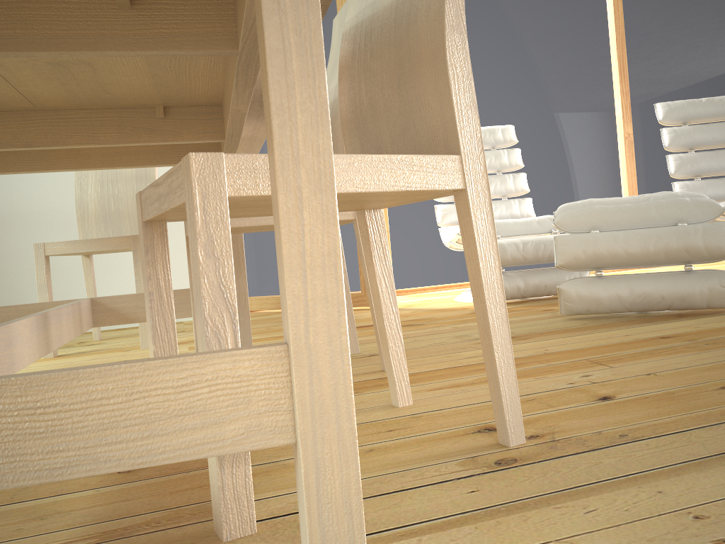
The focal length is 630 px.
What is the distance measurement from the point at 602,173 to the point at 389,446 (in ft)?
12.7

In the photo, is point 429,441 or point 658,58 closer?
point 429,441

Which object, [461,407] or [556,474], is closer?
[556,474]

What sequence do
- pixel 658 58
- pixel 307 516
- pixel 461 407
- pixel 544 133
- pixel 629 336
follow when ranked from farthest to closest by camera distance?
pixel 658 58, pixel 544 133, pixel 629 336, pixel 461 407, pixel 307 516

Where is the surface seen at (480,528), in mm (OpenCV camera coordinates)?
(129, 300, 685)

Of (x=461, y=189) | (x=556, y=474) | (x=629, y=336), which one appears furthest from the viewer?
(x=629, y=336)

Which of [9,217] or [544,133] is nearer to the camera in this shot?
[9,217]

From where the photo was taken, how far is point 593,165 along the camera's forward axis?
436cm

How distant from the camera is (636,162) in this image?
4.47 m

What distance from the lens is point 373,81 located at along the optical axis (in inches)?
42.8

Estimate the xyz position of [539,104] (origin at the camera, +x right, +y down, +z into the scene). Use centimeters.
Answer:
(120, -100, 424)

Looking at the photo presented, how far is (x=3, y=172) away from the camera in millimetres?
1865

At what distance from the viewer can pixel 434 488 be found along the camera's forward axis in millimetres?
806

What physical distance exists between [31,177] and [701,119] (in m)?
3.54

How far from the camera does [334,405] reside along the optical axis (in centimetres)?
57

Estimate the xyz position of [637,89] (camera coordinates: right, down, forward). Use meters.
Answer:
(1.96, -1.17, 4.48)

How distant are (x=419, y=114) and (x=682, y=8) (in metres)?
4.56

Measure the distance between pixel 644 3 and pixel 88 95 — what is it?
14.1ft

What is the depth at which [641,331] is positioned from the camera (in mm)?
1856

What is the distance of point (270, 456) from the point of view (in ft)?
3.25

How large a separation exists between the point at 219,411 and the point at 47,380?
15 cm

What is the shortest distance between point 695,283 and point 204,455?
1.94 meters

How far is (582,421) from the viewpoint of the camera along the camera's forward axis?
40.7 inches
